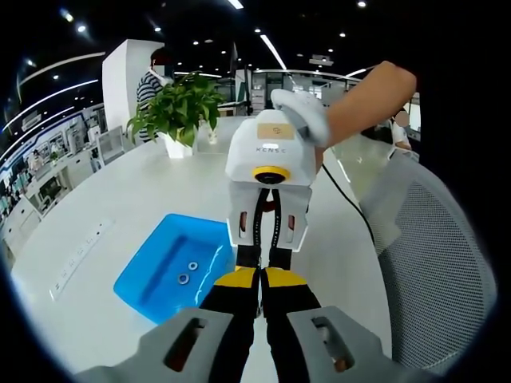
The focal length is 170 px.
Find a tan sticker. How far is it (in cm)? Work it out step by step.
Position in the image: (268, 131)
Opposite edges: (257, 131), (294, 131)
Size in the image = 294 - 257 = 37 px
Actual size ≈ 2.5 cm
Distance from the camera = focal length × actual size / size in the image = 170 × 2.5 / 37 = 11.5 cm
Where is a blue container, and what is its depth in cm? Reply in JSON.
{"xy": [149, 285], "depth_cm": 18.6}
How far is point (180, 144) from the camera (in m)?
0.596
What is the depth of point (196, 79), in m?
0.501
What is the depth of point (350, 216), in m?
0.320
